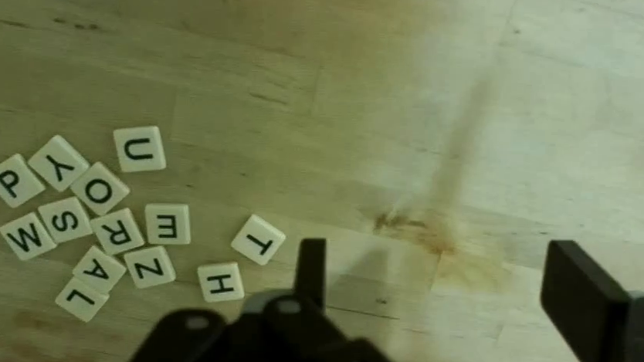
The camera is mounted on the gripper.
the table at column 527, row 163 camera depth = 24.8 centimetres
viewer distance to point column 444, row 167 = 24.9 centimetres
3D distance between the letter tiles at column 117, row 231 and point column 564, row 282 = 18.8 centimetres
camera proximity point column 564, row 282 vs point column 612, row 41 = point column 564, row 282
